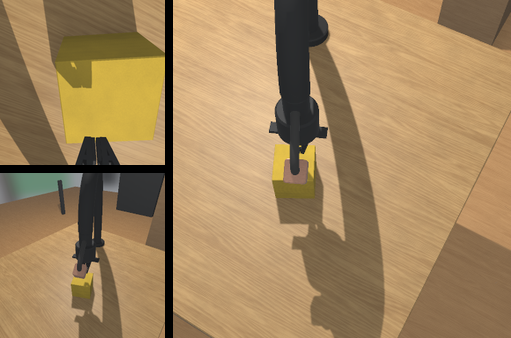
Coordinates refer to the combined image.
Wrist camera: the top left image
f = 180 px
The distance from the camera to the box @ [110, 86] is 4.9in.
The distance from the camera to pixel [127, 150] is 10.2in.
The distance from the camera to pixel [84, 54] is 5.0in.
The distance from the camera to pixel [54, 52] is 7.4in.
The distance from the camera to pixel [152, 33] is 7.1in.
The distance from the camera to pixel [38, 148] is 10.1in.
